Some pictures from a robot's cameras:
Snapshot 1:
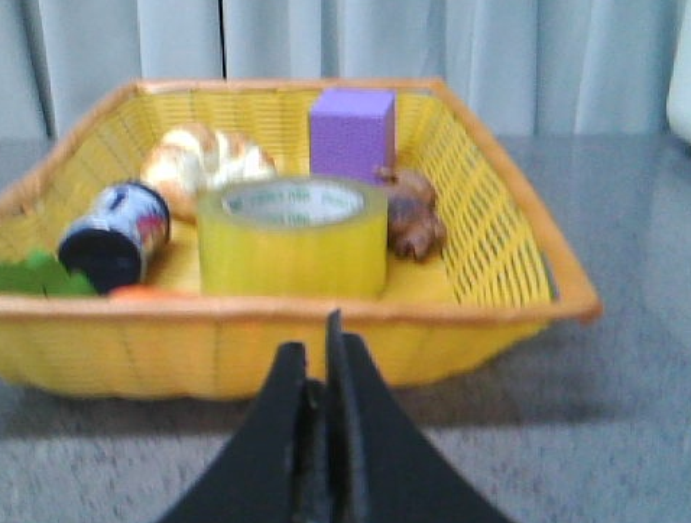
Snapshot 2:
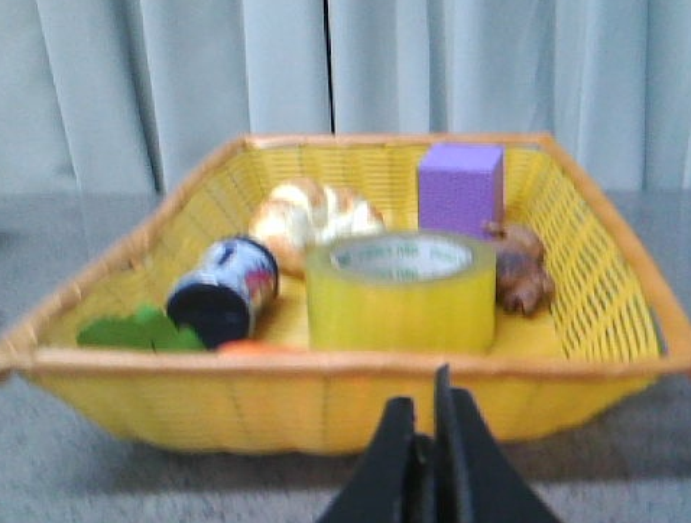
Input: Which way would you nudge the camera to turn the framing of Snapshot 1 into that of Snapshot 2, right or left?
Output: left
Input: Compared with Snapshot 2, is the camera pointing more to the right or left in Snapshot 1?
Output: right
